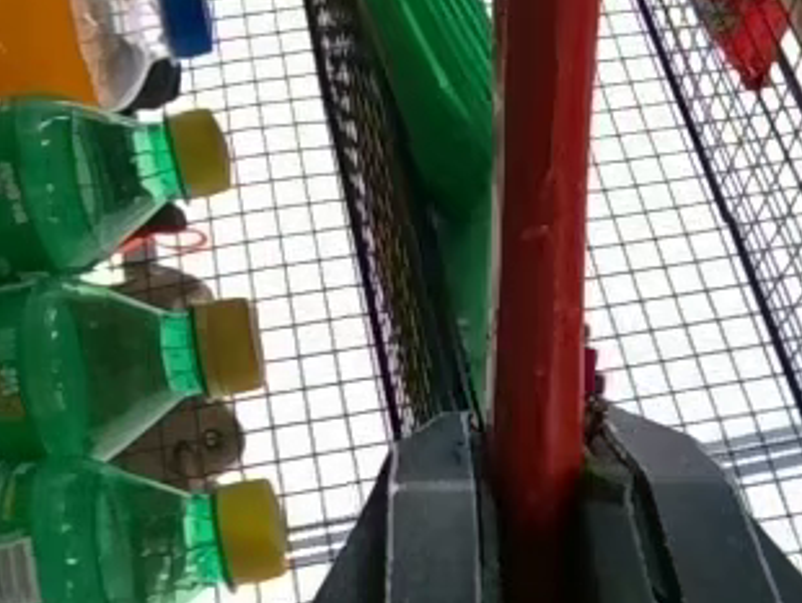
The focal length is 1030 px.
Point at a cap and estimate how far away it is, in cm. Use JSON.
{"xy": [249, 505], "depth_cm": 29.7}
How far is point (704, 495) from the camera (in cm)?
7.7
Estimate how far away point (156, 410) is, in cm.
32.9
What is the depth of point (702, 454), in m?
0.084
